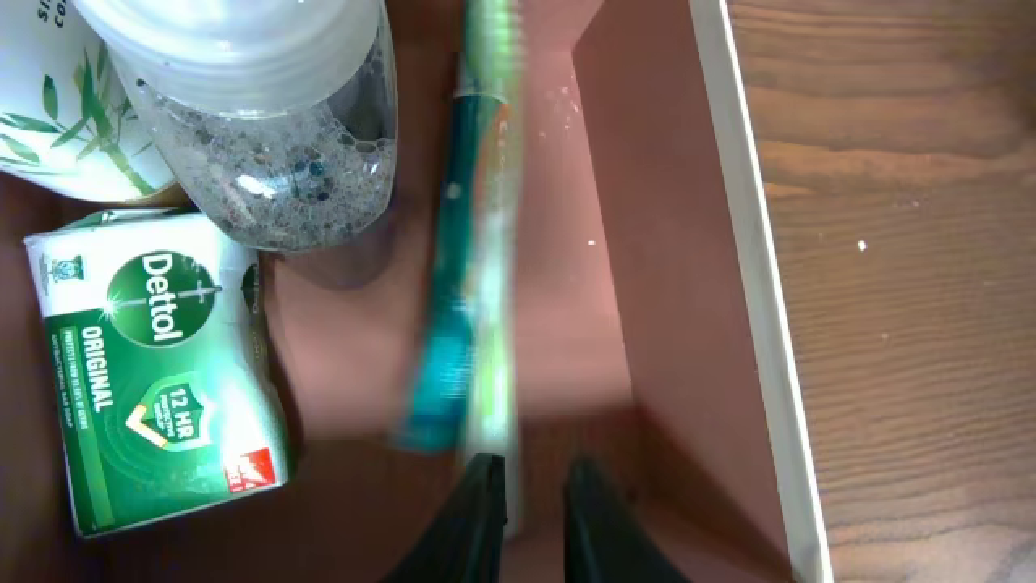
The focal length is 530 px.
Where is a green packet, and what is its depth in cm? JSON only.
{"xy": [146, 277], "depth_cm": 14.7}
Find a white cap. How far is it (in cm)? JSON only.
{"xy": [246, 57], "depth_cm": 7.3}
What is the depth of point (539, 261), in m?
0.208
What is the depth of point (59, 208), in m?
0.159
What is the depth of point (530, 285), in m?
0.207
